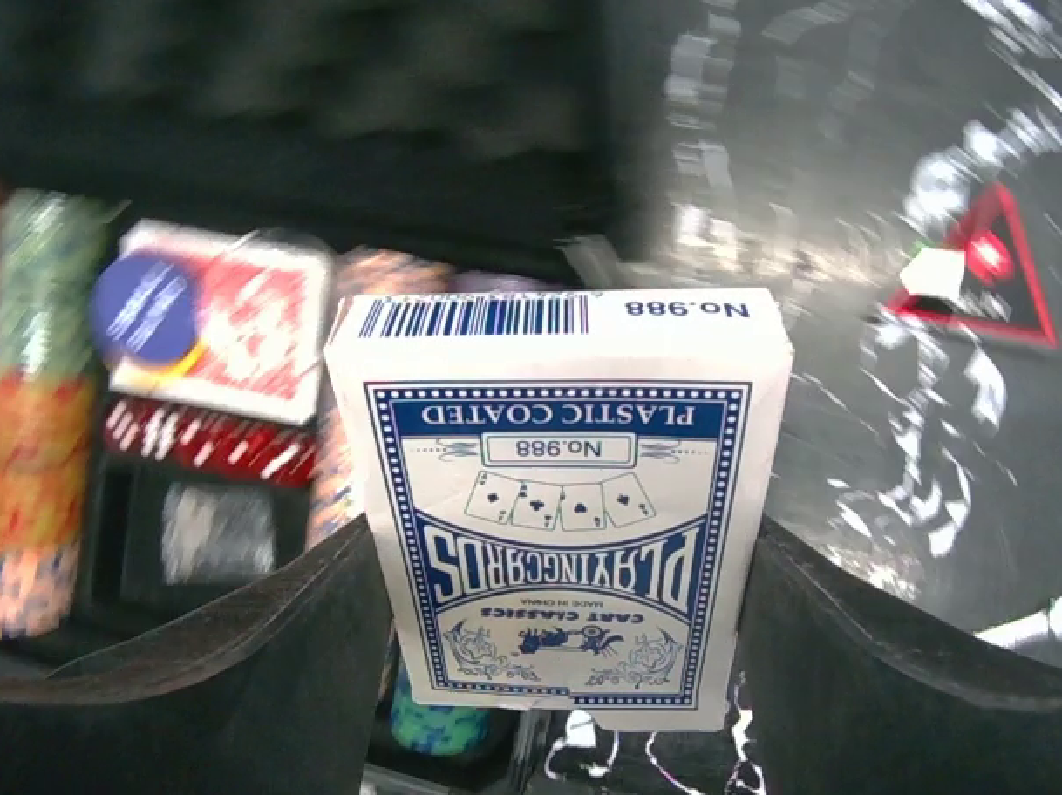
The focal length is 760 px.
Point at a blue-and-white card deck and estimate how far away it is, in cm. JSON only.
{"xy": [560, 417], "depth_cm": 10.9}
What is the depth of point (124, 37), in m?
0.245
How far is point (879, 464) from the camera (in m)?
0.295
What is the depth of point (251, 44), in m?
0.233
